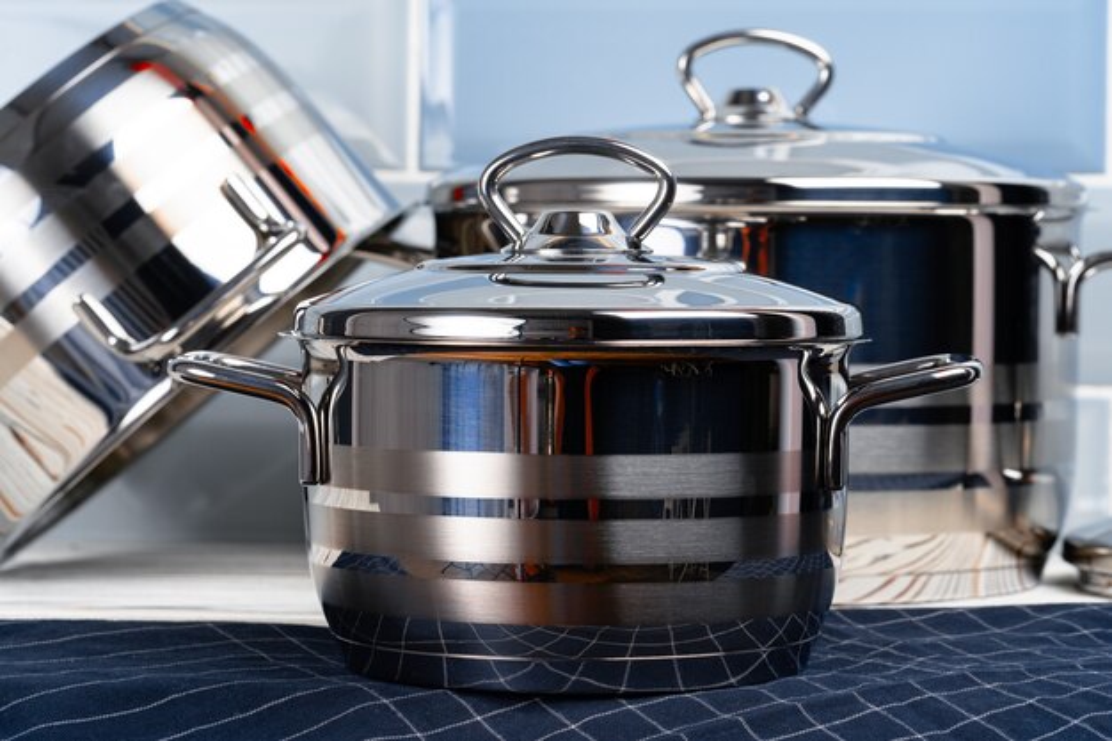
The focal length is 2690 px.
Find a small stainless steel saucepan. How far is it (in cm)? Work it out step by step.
Position in the image: (576, 459)
Edges: (171, 374), (967, 381)
Apparent span = √((967 - 171)² + (381 - 374)²) = 796 px
Actual span ≈ 25.0 cm
Distance from the camera = focal length · actual span / apparent span = 2690 · 25.0 / 796 = 84.5 cm
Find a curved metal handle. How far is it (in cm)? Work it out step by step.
Position in the image: (203, 313)
Edges: (111, 349), (283, 217)
Apparent span = √((283 - 111)² + (349 - 217)²) = 217 px
Actual span ≈ 8.3 cm
Distance from the camera = focal length · actual span / apparent span = 2690 · 8.3 / 217 = 102.9 cm
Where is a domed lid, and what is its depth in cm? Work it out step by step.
Position in the image: (777, 157)
Edges: (446, 178), (1080, 189)
Apparent span = √((1080 - 446)² + (189 - 178)²) = 634 px
Actual span ≈ 24.2 cm
Distance from the camera = focal length · actual span / apparent span = 2690 · 24.2 / 634 = 102.7 cm
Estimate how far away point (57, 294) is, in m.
1.00
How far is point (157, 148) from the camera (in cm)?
103.2
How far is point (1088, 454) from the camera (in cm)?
126.2
